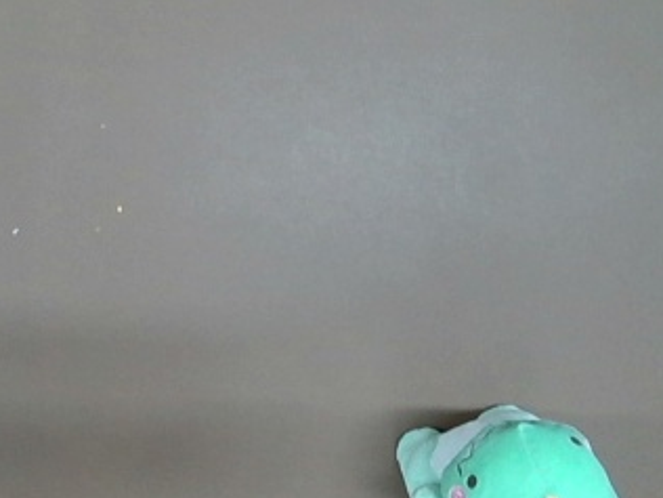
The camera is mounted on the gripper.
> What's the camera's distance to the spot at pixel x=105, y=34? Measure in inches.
24 inches
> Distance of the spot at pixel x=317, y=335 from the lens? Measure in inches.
25 inches
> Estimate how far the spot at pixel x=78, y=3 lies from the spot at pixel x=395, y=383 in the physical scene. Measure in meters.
0.38 meters
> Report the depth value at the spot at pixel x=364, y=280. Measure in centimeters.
63 centimeters
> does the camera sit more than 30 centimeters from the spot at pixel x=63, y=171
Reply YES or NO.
YES
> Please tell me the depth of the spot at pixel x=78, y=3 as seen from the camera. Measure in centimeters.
60 centimeters
